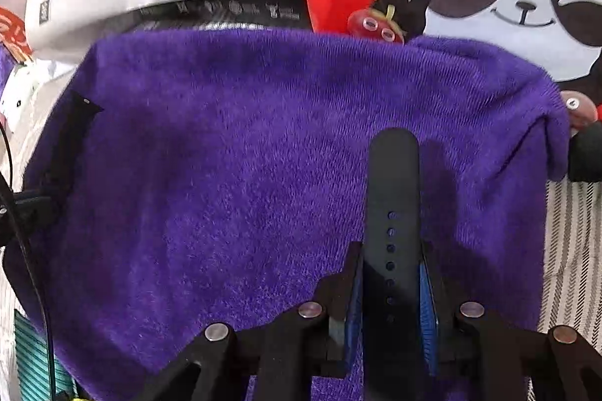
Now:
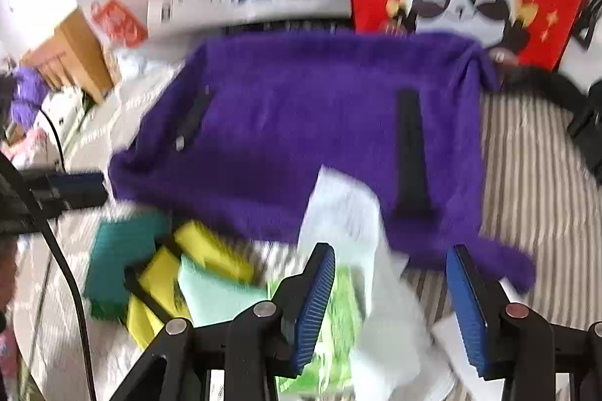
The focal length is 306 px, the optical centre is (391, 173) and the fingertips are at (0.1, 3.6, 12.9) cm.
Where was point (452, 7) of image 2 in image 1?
out of view
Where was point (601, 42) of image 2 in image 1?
out of view
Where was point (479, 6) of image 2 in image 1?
[567, 7]
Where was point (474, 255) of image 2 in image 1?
out of view
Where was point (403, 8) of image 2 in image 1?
out of view
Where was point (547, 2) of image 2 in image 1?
out of view
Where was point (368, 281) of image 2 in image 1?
out of view
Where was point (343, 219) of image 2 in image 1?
out of view
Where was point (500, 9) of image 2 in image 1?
out of view
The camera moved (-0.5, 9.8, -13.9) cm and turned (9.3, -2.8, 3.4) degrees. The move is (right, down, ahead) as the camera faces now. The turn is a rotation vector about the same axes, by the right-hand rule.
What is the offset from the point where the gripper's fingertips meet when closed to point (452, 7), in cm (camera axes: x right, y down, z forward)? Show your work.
In image 1: out of view, so can't triangulate
Depth by eye ≈ 25.6 cm
Right of the camera ≈ 5.8 cm
Down from the camera ≈ -15.8 cm
From the fingertips = (right, down, depth) - fingertips = (5.8, -15.8, 25.6) - (0.1, 3.6, 12.9) = (5.7, -19.4, 12.7) cm
Would the fingertips close on that exact spot? no
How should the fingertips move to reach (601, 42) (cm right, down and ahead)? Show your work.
In image 1: out of view, so can't triangulate
Depth by eye ≈ 21.0 cm
Right of the camera ≈ 19.1 cm
Down from the camera ≈ -11.9 cm
From the fingertips = (right, down, depth) - fingertips = (19.1, -11.9, 21.0) - (0.1, 3.6, 12.9) = (19.0, -15.5, 8.1) cm
Would the fingertips close on that exact spot? no
